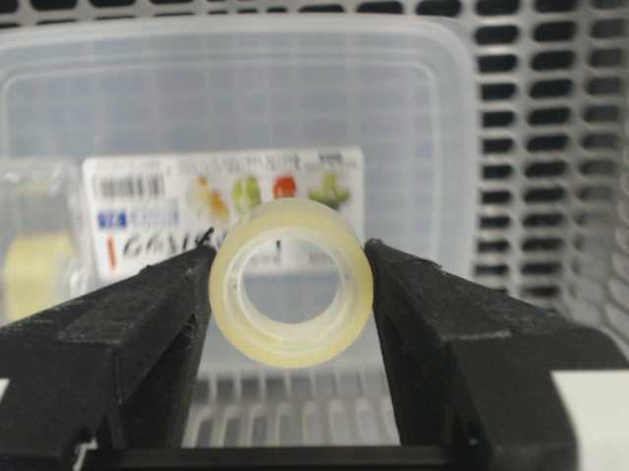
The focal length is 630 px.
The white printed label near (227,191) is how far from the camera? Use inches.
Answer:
10 in
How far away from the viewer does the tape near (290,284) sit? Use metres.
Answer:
0.27 m
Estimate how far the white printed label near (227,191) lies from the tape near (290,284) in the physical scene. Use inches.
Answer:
2 in
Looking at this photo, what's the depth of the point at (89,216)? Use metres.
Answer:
0.26 m
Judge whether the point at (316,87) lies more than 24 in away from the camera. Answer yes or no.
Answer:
No
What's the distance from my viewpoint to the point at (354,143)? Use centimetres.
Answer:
25 cm
